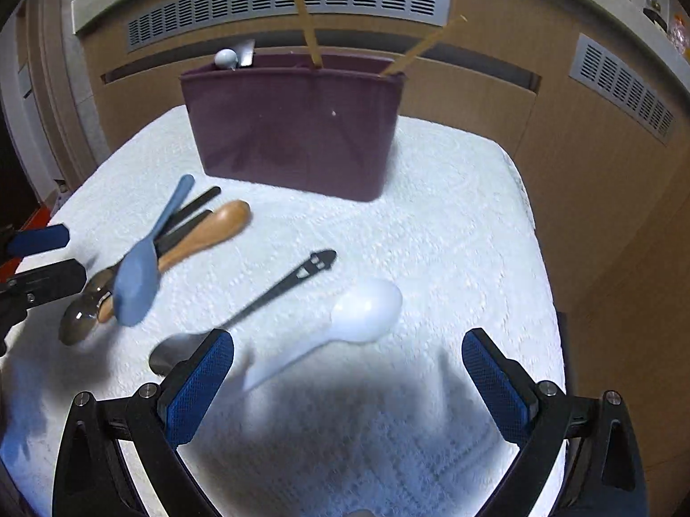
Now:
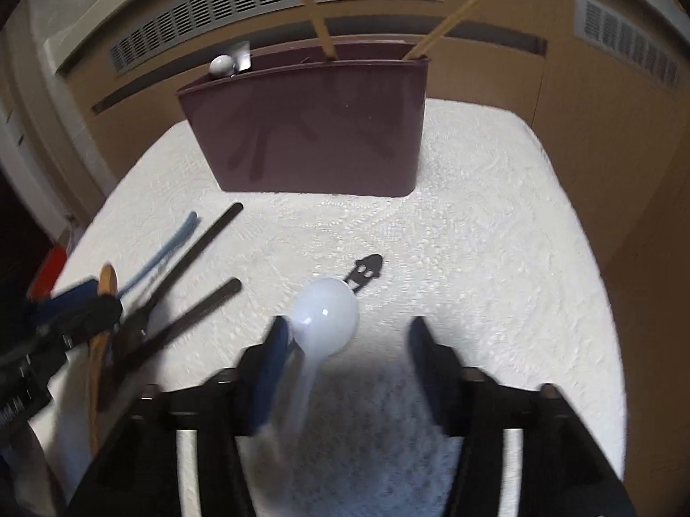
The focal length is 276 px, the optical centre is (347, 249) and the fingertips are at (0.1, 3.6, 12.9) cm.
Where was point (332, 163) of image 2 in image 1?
[307, 163]
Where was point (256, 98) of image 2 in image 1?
[248, 93]
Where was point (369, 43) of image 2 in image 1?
[354, 57]
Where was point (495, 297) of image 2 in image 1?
[438, 304]
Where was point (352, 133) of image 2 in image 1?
[328, 137]
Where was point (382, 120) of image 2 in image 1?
[356, 129]
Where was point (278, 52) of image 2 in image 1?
[278, 54]
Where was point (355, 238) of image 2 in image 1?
[315, 233]
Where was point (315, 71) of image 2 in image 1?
[302, 76]
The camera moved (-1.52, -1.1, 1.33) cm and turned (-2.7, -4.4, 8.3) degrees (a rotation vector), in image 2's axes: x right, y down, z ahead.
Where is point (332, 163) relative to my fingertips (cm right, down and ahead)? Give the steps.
In image 1: (307, 163)
Lens distortion: too large to triangulate
Depth by eye ~ 18.3 cm
Right of the camera ~ -1.0 cm
Down from the camera ~ -5.9 cm
From the fingertips = (right, down, depth) - fingertips = (-1.0, -5.9, 18.3) - (0.1, 3.6, 12.9) = (-1.1, -9.5, 5.4) cm
Would closing now pinch that exact spot? no
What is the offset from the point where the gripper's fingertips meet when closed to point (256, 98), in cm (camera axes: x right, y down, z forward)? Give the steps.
In image 1: (248, 93)
Lens distortion: too large to triangulate
Depth by eye ~ 14.8 cm
Right of the camera ~ -5.7 cm
Down from the camera ~ -9.6 cm
From the fingertips = (right, down, depth) - fingertips = (-5.7, -9.6, 14.8) - (0.1, 3.6, 12.9) = (-5.8, -13.2, 1.9) cm
Would closing now pinch that exact spot? no
